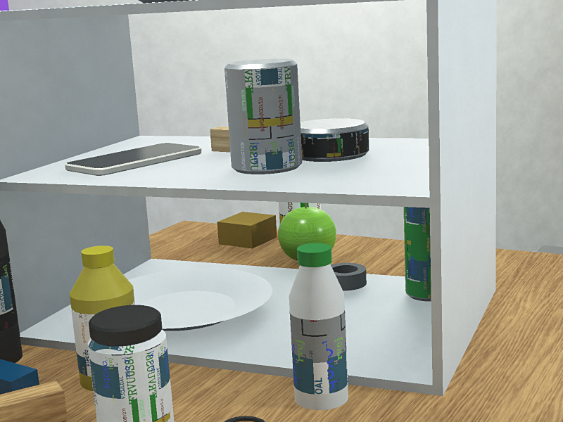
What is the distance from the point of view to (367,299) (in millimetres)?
1019

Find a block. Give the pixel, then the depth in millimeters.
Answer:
[247, 229], 1280 millimeters

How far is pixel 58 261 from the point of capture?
103.4 cm

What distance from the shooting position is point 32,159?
3.223 feet

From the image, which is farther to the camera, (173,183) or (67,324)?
(67,324)

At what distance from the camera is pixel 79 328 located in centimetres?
82.9

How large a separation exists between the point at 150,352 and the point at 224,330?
24.4 cm

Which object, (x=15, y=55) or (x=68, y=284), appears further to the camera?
(x=68, y=284)

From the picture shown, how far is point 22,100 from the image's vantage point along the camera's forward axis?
0.963m

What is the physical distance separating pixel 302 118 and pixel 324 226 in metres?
2.217

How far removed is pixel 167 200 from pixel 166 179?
2448mm

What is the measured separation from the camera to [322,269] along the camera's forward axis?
2.484 feet

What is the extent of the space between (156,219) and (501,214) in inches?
55.84

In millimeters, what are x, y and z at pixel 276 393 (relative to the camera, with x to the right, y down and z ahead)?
(-4, 169, 813)

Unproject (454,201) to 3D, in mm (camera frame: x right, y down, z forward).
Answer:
(159, -9, 803)

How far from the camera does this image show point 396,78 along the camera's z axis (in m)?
3.404

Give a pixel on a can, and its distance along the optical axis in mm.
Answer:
[263,115], 866 mm

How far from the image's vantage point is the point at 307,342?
0.762 m
